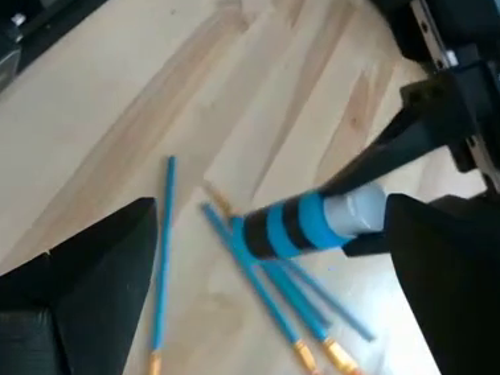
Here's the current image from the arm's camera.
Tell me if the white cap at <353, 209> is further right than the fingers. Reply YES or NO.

YES

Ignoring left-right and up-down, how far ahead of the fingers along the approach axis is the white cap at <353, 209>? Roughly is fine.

About 3 in along the axis.

